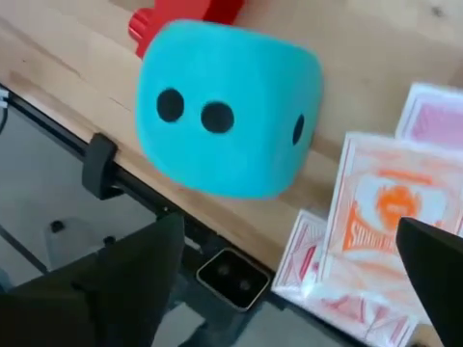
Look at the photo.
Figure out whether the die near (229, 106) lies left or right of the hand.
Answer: Left
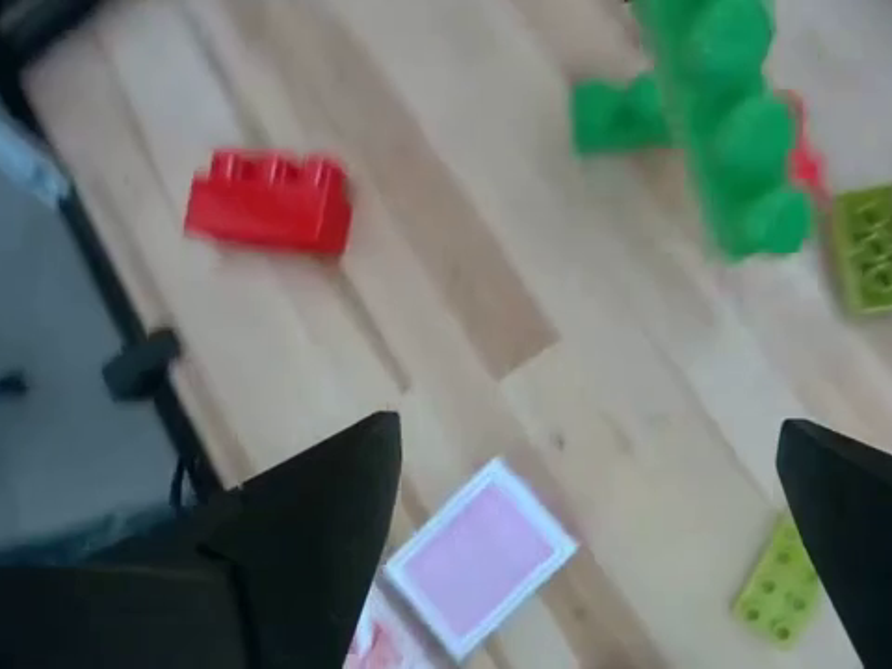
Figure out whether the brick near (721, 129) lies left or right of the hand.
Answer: Right
